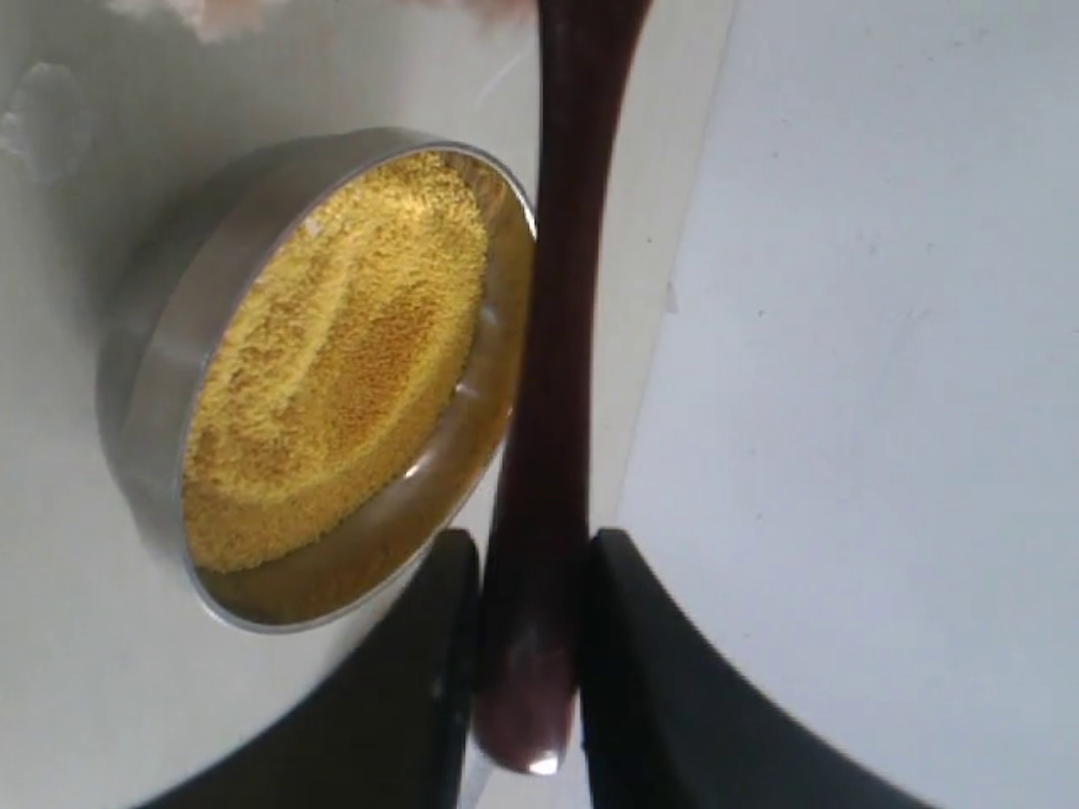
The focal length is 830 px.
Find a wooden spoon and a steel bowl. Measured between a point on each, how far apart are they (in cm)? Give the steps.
Wooden spoon: pixel (530, 607), depth ≈ 10.5 cm
Steel bowl: pixel (193, 273), depth ≈ 17.5 cm
Offset across the image ≈ 8.7 cm
Depth offset = 17.5 − 10.5 = 7.0 cm
Total distance = √(offset across the image² + depth offset²) = √(8.7² + 7.0²) = 11.2 cm
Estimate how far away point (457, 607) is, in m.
0.09
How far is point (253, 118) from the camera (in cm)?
23.1
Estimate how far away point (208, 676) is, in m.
0.31
